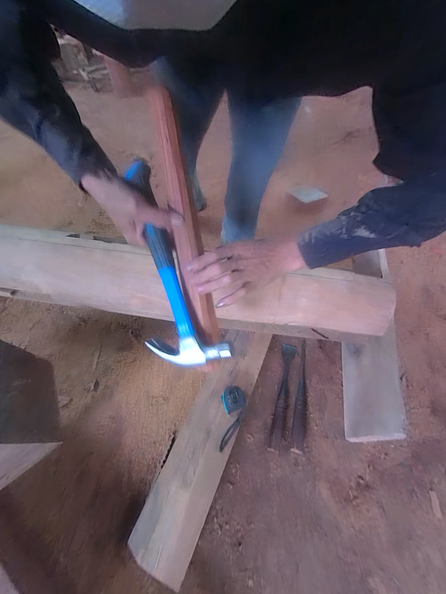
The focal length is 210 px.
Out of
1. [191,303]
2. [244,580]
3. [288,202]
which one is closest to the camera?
[191,303]

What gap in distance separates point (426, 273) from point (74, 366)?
5.258ft

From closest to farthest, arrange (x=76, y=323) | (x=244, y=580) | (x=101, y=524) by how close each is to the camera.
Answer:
(x=244, y=580)
(x=101, y=524)
(x=76, y=323)

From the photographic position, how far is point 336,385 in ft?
2.481

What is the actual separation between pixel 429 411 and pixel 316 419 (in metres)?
0.376

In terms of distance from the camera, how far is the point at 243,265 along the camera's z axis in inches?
13.24

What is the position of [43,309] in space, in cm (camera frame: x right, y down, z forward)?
(-77.1, 5.3, 92.1)

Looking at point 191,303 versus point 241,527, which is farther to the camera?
point 241,527

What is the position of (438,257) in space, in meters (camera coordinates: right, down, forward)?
(1.091, -0.201, 1.083)

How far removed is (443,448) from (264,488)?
21.99 inches

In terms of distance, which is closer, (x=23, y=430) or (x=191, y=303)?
(x=191, y=303)

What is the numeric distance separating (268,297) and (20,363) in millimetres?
652

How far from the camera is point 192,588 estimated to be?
1.664ft

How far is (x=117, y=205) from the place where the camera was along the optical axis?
296 mm

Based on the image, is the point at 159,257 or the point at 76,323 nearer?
the point at 159,257

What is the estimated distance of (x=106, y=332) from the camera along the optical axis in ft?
2.856

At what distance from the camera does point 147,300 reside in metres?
0.610

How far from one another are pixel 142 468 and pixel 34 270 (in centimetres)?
66.8

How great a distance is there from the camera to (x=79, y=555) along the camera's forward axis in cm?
54.8

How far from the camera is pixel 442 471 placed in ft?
2.040

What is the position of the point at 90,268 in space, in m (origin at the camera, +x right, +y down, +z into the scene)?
(-0.383, -0.082, 0.620)

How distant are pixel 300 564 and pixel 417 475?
410 millimetres

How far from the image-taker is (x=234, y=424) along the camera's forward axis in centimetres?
59.3
